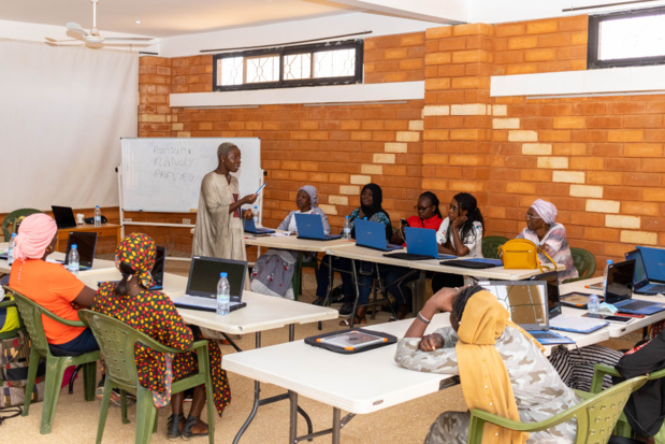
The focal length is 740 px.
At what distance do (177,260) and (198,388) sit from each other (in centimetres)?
592

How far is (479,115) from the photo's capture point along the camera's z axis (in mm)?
6629

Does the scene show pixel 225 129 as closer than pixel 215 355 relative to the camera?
No

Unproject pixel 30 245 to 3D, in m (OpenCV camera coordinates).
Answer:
(-1.66, 0.13, 4.07)

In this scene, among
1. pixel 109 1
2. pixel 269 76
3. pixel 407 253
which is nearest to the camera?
pixel 407 253

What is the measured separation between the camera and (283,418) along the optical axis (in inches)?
164

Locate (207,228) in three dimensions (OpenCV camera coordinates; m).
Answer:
(-1.01, 0.05, 5.98)

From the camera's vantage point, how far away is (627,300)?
14.5 feet

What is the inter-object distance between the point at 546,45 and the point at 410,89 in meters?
1.53

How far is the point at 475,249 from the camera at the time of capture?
606 cm

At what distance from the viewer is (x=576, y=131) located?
6.24m

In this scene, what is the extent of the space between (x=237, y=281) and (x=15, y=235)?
1.32m

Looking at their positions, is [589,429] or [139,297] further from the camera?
[139,297]

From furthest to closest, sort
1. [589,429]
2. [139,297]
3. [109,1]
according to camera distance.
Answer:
[109,1] > [139,297] > [589,429]

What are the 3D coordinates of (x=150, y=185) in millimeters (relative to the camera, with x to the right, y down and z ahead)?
(-2247, -452, 9156)

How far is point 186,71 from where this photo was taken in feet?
31.8

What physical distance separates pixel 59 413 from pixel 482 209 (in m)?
4.10

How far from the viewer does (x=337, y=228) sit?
830cm

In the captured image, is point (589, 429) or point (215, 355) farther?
point (215, 355)

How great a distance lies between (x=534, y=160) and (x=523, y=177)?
18 centimetres

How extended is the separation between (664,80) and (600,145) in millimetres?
713

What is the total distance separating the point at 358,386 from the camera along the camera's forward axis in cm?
259

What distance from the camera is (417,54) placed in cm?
737
